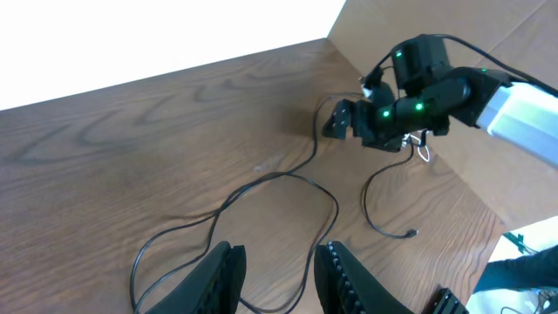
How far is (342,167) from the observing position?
2.248ft

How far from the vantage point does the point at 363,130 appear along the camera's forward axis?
1.533 feet

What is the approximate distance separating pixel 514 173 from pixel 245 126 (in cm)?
69.4

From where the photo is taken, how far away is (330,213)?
23.83 inches

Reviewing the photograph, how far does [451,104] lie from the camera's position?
33.8cm

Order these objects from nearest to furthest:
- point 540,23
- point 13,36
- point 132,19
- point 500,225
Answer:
point 13,36 → point 132,19 → point 540,23 → point 500,225

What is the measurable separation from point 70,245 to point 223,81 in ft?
1.506

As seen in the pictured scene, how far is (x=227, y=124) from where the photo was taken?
0.634 meters

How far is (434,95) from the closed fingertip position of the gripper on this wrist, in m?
0.349

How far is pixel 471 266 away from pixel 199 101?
0.742 metres

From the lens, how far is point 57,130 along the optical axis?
1.627ft

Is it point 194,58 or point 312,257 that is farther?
point 194,58

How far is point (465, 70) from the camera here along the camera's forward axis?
334 mm

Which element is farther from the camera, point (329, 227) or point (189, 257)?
point (329, 227)

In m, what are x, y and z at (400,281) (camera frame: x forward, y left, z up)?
(0.577, -0.245, -0.255)

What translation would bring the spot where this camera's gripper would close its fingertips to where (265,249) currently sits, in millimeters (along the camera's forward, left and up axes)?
(420, 27, -133)

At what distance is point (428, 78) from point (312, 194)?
32.7 centimetres

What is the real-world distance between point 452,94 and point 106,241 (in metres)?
0.525

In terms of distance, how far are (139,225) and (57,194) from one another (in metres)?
0.136

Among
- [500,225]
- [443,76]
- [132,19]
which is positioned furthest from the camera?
[500,225]

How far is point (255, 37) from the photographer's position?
752mm

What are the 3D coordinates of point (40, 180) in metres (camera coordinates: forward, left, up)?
(0.446, 0.383, -0.038)

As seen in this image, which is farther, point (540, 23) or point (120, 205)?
point (540, 23)

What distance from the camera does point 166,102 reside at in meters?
0.608

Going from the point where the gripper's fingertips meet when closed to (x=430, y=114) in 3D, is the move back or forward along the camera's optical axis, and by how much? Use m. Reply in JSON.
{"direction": "forward", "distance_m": 0.280}

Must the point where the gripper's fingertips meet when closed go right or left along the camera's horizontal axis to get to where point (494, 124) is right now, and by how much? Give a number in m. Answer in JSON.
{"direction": "right", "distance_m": 0.238}

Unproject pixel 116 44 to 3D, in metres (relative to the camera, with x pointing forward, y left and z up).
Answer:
(0.518, 0.304, 0.209)
